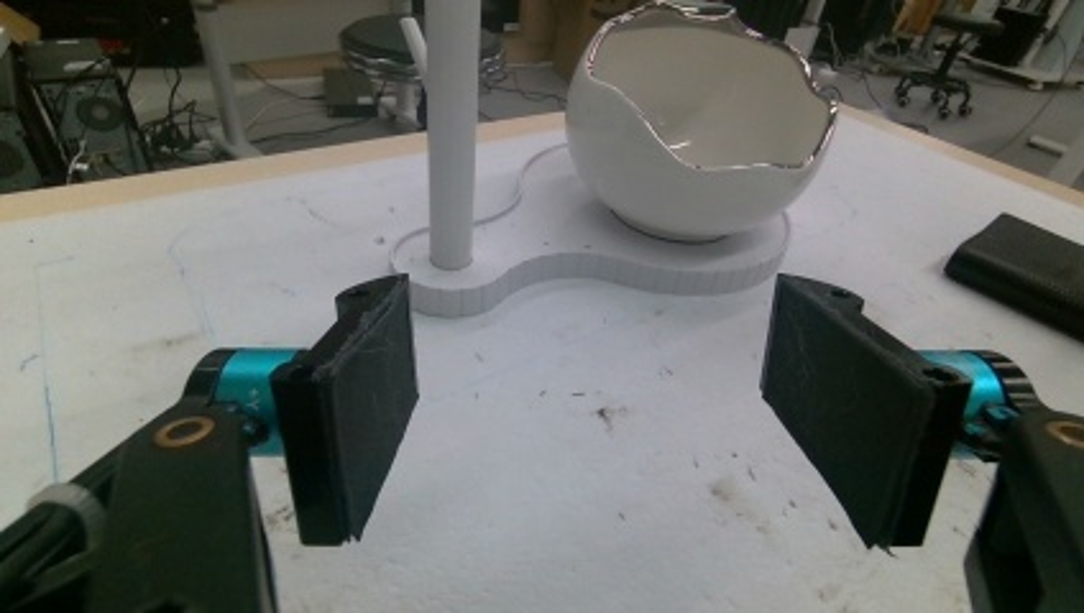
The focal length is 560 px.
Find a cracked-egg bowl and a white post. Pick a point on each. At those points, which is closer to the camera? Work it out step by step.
Cracked-egg bowl: pixel (696, 126), depth: about 34.0 cm
White post: pixel (451, 126), depth: about 22.5 cm
Depths: 22.5 < 34.0
Closer: white post
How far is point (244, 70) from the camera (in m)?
2.163
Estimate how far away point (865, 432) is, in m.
0.080
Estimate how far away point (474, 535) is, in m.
0.177
